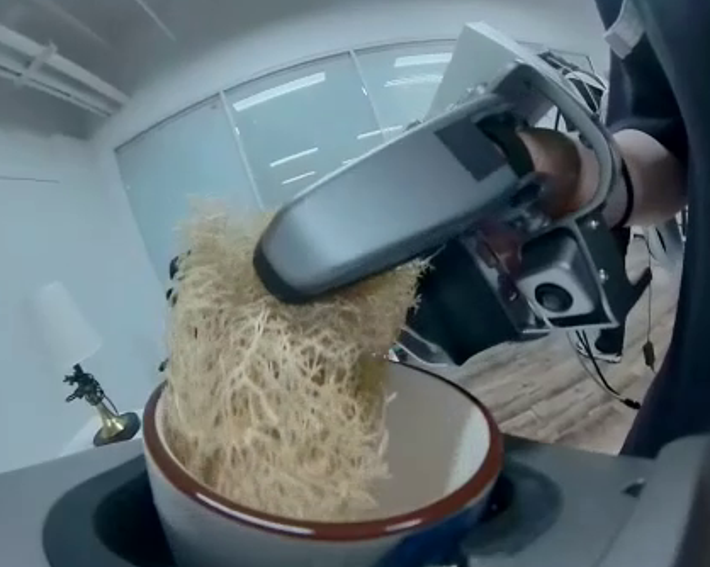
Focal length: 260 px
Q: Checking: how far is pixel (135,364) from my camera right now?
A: 1.57 metres
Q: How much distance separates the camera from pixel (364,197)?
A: 0.08 metres
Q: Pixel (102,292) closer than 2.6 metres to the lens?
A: Yes
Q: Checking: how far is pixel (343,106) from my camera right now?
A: 1.89 metres
